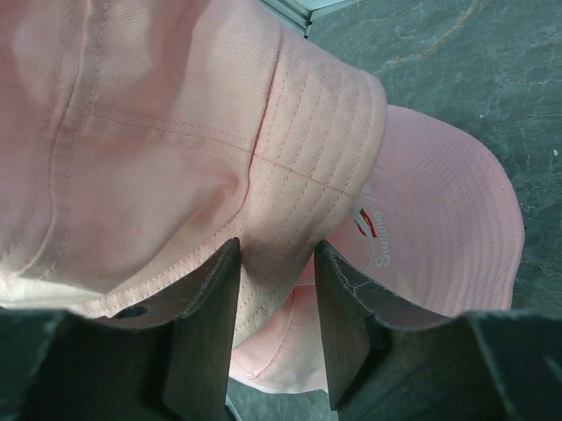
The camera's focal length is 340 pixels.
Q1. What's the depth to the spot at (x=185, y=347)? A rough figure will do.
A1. Roughly 6 cm.

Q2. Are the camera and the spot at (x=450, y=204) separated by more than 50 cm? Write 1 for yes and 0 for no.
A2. 0

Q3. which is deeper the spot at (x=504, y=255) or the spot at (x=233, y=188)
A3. The more distant is the spot at (x=504, y=255).

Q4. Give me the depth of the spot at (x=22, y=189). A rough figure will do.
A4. Estimated at 12 cm.

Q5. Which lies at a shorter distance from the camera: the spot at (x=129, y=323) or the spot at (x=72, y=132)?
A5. The spot at (x=129, y=323) is in front.

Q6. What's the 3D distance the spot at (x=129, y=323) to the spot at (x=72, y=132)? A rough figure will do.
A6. Just about 9 cm.

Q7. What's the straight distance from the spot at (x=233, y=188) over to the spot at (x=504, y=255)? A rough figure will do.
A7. Approximately 17 cm.

